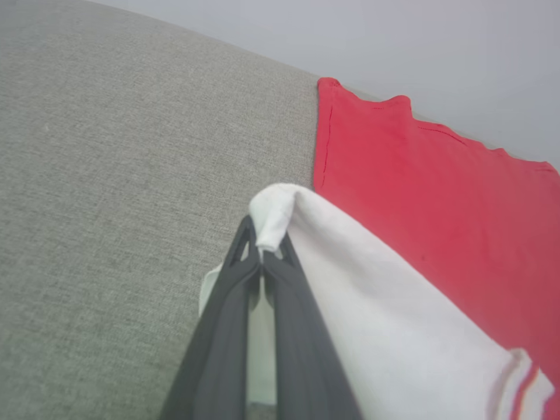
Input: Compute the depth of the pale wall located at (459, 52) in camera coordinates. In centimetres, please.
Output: 47.0 centimetres.
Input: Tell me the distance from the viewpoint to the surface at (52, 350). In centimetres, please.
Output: 11.5 centimetres.
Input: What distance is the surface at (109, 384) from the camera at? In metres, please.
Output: 0.115 metres.
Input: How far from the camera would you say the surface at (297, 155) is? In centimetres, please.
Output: 22.8 centimetres.
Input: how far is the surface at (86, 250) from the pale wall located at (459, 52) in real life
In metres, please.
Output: 0.592 metres.
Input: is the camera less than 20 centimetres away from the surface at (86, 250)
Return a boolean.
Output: True
